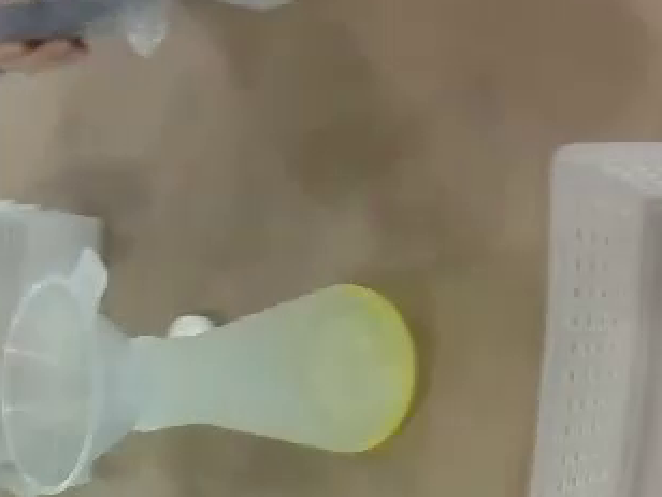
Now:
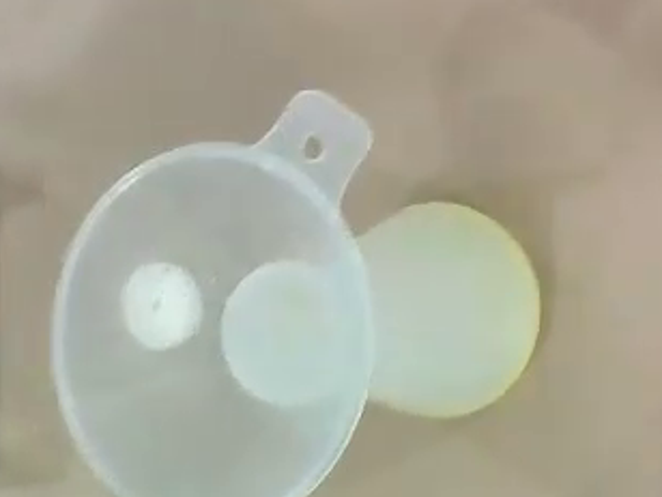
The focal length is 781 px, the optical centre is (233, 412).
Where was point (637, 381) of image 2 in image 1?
[492, 435]
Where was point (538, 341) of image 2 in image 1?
[424, 395]
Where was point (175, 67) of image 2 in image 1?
[212, 163]
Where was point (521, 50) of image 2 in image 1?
[423, 155]
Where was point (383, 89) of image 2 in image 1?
[334, 187]
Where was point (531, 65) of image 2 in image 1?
[430, 167]
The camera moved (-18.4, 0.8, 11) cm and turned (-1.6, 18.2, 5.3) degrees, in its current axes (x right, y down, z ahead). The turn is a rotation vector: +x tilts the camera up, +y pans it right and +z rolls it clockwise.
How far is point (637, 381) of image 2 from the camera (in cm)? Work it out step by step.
In image 1: (492, 435)
Lens distortion: too large to triangulate
Estimated depth ≈ 33.4 cm
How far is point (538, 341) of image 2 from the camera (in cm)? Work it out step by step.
In image 1: (424, 395)
Lens distortion: too large to triangulate
Estimated depth ≈ 35.8 cm
